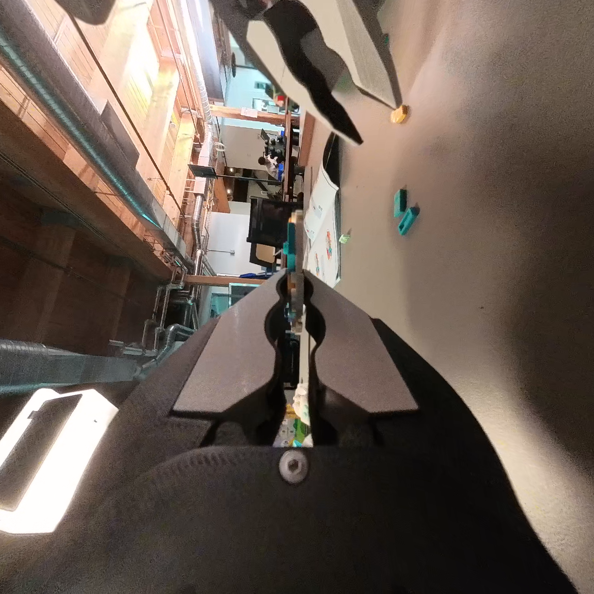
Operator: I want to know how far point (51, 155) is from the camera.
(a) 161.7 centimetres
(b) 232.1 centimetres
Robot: (b) 232.1 centimetres
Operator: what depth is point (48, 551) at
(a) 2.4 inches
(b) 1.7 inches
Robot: (b) 1.7 inches
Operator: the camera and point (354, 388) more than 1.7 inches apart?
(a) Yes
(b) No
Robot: (a) Yes
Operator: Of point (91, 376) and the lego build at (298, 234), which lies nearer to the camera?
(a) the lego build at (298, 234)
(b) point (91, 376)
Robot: (a) the lego build at (298, 234)
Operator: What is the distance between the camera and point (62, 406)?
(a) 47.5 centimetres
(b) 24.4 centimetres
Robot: (a) 47.5 centimetres
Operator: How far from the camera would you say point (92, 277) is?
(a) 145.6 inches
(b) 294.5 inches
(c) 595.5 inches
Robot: (a) 145.6 inches
